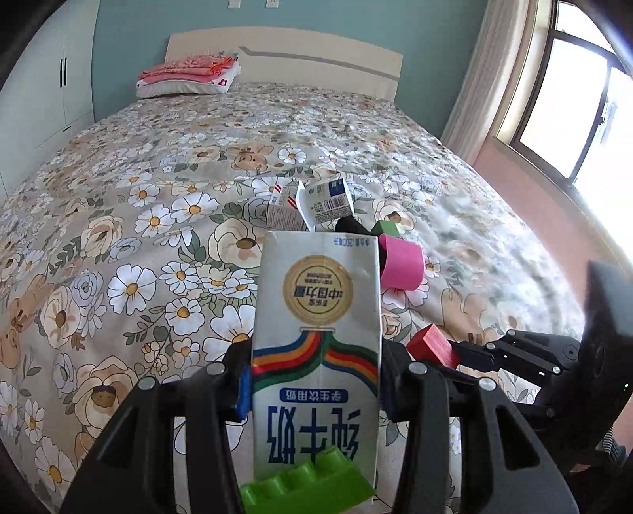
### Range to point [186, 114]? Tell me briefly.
Looks like 71.2 cm.

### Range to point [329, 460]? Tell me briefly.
Looks like 6.3 cm.

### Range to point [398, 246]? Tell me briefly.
Looks like 27.9 cm.

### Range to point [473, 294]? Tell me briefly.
Looks like 30.3 cm.

